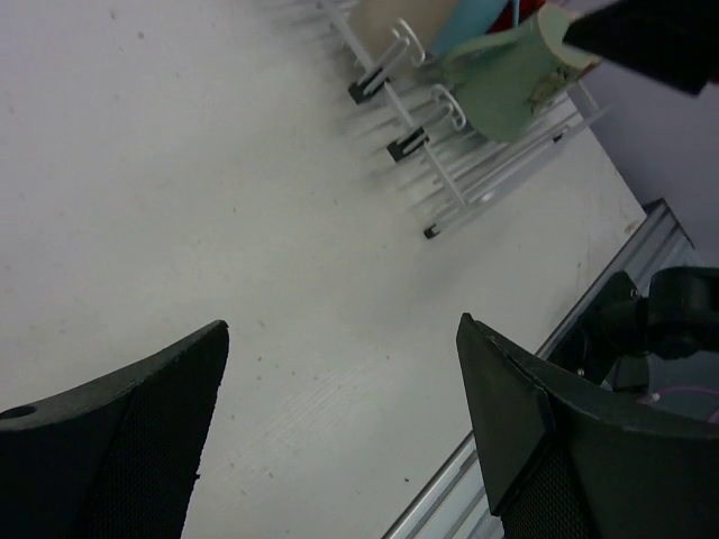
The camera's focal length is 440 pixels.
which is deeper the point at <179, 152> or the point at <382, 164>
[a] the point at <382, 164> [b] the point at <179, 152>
[a]
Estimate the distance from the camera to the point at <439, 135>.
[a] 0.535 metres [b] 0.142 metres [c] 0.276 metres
[a]
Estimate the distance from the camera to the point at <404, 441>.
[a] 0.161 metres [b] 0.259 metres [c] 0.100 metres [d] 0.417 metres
[d]
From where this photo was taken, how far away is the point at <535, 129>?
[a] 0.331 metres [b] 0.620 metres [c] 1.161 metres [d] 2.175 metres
[b]
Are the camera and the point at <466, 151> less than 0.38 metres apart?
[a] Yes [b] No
[b]
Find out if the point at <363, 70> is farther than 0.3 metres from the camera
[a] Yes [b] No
[a]
